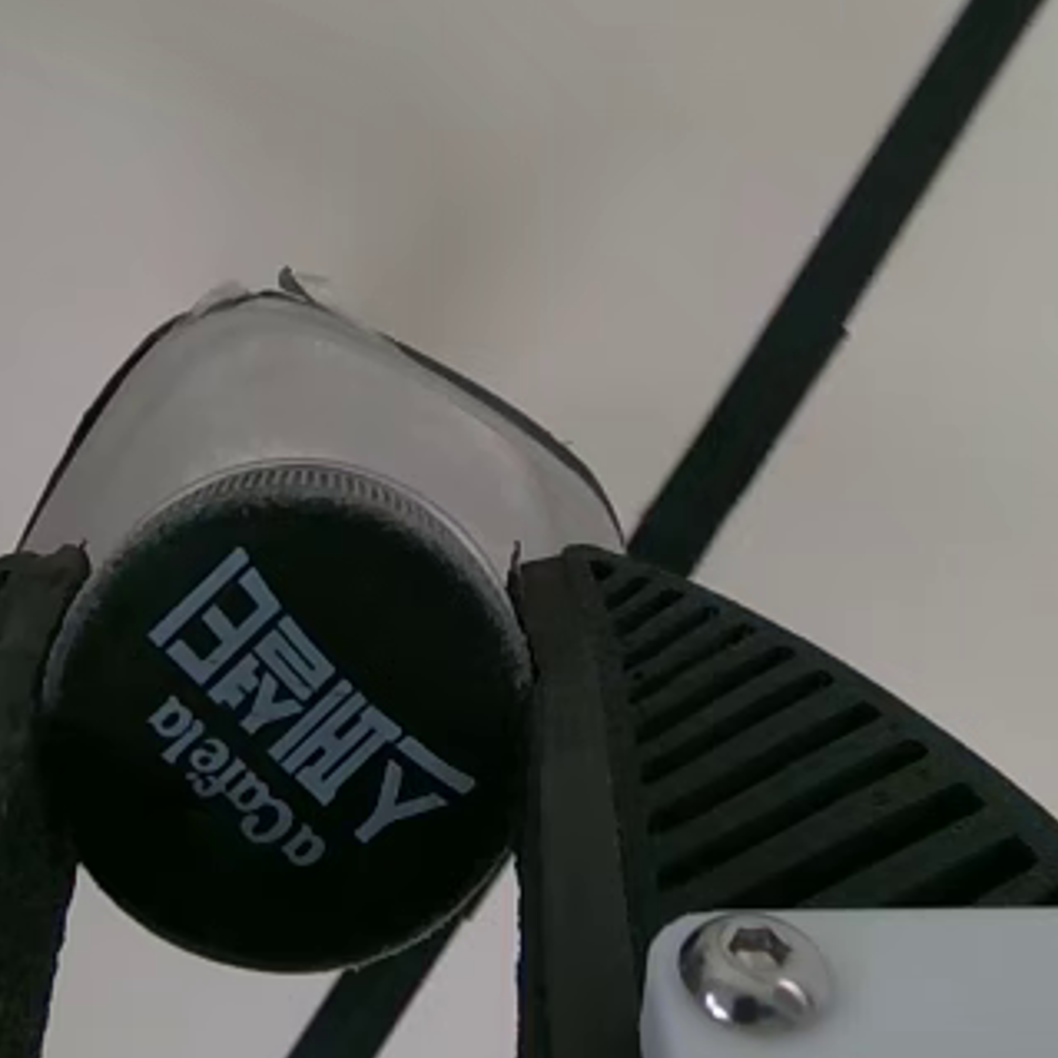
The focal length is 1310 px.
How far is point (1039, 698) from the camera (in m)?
0.33
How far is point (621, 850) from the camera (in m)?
0.08
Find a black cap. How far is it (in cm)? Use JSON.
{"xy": [286, 681], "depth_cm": 9.7}
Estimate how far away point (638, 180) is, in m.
0.34
